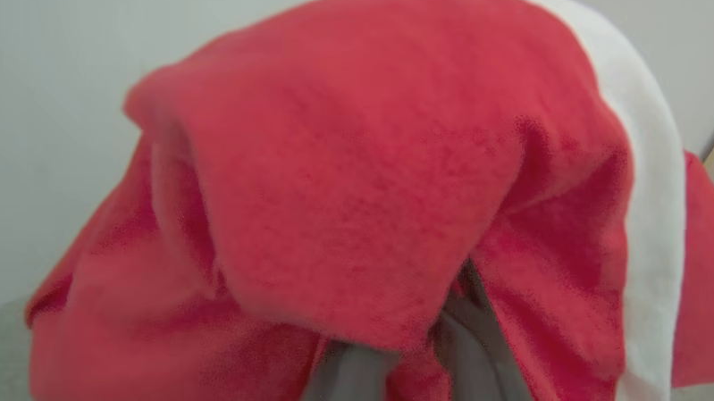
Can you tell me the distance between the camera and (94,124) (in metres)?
0.43

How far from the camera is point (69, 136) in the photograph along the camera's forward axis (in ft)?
1.40

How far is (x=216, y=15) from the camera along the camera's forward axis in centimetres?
41.1

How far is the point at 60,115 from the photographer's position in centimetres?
41.6

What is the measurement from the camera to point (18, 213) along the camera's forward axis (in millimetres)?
451

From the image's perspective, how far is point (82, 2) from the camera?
375mm

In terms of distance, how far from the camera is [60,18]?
376 millimetres

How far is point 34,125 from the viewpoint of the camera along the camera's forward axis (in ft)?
1.36

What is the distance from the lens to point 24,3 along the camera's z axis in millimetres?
364

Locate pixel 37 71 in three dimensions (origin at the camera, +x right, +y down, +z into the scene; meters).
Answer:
(-0.258, -0.105, 0.392)
